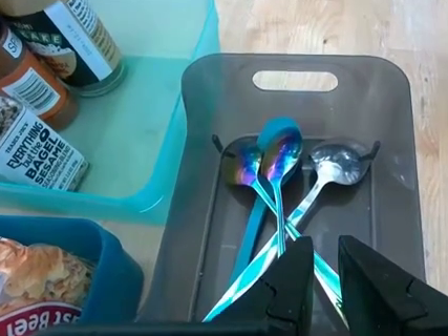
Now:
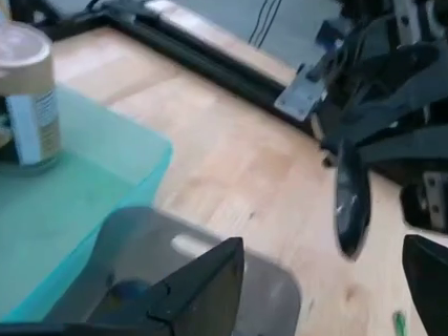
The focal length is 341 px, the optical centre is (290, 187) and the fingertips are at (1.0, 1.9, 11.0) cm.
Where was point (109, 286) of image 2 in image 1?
[220, 149]
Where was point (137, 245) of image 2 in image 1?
[224, 99]
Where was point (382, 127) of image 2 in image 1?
out of view
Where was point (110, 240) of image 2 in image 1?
[198, 106]
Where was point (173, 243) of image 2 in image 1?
[256, 80]
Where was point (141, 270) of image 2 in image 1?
[242, 125]
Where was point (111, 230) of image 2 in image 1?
[192, 91]
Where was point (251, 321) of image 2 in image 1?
[360, 132]
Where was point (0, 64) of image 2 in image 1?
out of view
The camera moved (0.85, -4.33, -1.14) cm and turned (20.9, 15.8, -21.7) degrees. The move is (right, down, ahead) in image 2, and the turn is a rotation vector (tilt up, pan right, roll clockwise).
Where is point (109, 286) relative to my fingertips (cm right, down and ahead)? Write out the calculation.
In image 1: (220, 149)
Lens distortion: small
Corrected for the turn = (220, 149) rotated by (-20.9, -15.8, 21.7) degrees = (110, 230)
Disparity in y = 230 - 286 = -56 px
Pixels from centre = 230 - 187 = 43 px
Depth = (focal length · move down - pixels from centre · move ahead) / disparity = (341 · (-4.33) - 43 · (-1.14)) / (-56) = (-1476.53 - (-49.02)) / (-56) = -1427.51 / (-56) = 25.5 cm
Right of the camera = (x - centre x) · depth / focal length = (109 - 290) · 25.5 / 341 = -13.5 cm
Down from the camera = (y - centre y) · depth / focal length = (286 - 187) · 25.5 / 341 = 7.4 cm
From the fingertips = (right, down, depth) - fingertips = (-13.5, 7.4, 25.5) - (1.0, 1.9, 11.0) = (-14.5, 5.5, 14.5) cm
Between the fingers? no
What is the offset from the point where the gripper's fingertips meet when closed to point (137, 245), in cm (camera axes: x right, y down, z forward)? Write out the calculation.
In image 1: (224, 99)
Lens distortion: small
Corrected for the turn = (224, 99) rotated by (-20.9, -15.8, 21.7) degrees = (141, 184)
Disparity in y = 184 - 245 = -61 px
Pixels from centre = 184 - 187 = -3 px
Depth = (focal length · move down - pixels from centre · move ahead) / disparity = (341 · (-4.33) - (-3) · (-1.14)) / (-61) = (-1476.53 - 3.42) / (-61) = -1479.95 / (-61) = 24.3 cm
Right of the camera = (x - centre x) · depth / focal length = (137 - 290) · 24.3 / 341 = -10.9 cm
Down from the camera = (y - centre y) · depth / focal length = (245 - 187) · 24.3 / 341 = 4.1 cm
From the fingertips = (right, down, depth) - fingertips = (-10.9, 4.1, 24.3) - (1.0, 1.9, 11.0) = (-11.9, 2.2, 13.3) cm
Between the fingers? no
